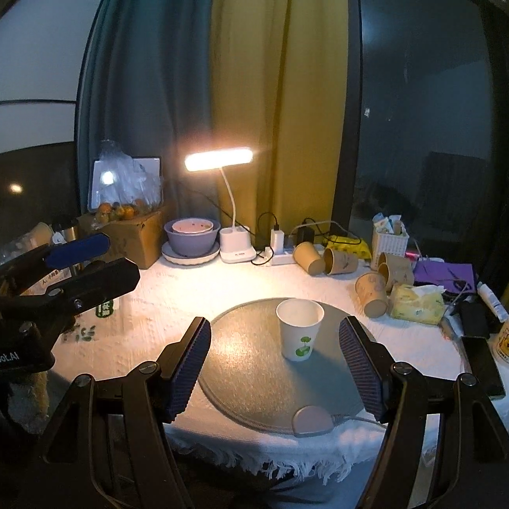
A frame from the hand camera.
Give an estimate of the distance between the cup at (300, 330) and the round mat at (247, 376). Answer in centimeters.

10.9 centimeters

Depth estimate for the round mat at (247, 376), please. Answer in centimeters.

32.8 centimeters

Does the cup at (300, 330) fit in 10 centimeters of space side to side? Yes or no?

yes

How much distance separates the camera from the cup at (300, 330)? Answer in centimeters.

32.3 centimeters

